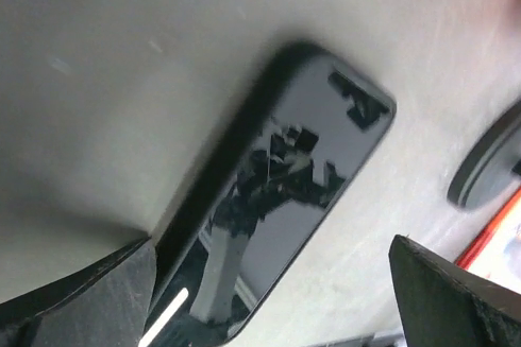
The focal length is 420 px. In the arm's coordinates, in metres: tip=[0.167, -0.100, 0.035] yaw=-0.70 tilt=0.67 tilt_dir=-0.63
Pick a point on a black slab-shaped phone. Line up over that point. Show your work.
Black slab-shaped phone: pixel (311, 121)
Going straight down, the gripper lands at: (242, 217)
Offset right in the picture: about 0.030 m
Offset up in the picture: about 0.032 m
Picture right, in the arm's axes = (cos(yaw), sin(yaw)) = (cos(-0.70), sin(-0.70)) = (0.765, -0.644)
Picture up, in the arm's axes = (-sin(yaw), cos(yaw)) = (0.644, 0.765)
Move = offset right * picture right + offset up * picture up = 0.030 * (0.765, -0.644) + 0.032 * (0.644, 0.765) = (0.044, 0.005) m
Goal = tip + move = (0.167, -0.100) + (0.044, 0.005) = (0.211, -0.095) m
Length of the move = sqrt(0.044^2 + 0.005^2) = 0.044 m
Lined up already (within 0.02 m)? 0.044 >= 0.02, so no
